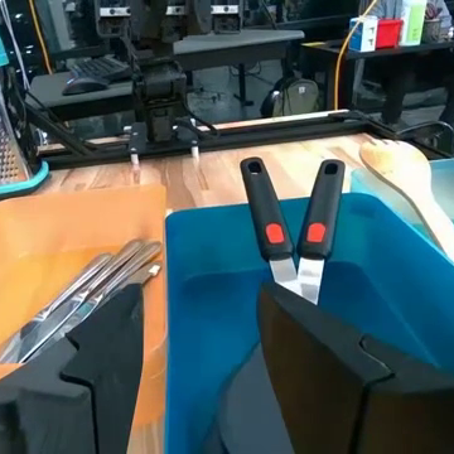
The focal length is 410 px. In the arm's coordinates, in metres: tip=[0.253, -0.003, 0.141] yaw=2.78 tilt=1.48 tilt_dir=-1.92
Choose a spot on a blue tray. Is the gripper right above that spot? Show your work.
Blue tray: pixel (198, 317)
Spot straight below the gripper: below the picture
Offset right in the picture ≈ -0.004 m
Offset up in the picture ≈ 0.188 m
Picture right, in the arm's axes = (cos(yaw), sin(yaw)) = (cos(2.78), sin(2.78)) = (-0.935, 0.354)
Picture up, in the arm's axes = (-sin(yaw), cos(yaw)) = (-0.354, -0.935)
Move = offset right × picture right + offset up × picture up = -0.004 × (-0.935, 0.354) + 0.188 × (-0.354, -0.935) = (-0.063, -0.177) m
Goal = tip + move = (0.253, -0.003) + (-0.063, -0.177) = (0.190, -0.180) m
Length of the move = √((-0.063)² + (-0.177)²) = 0.188 m
Lined up (within 0.02 m)? 0.188 ≥ 0.02, so no
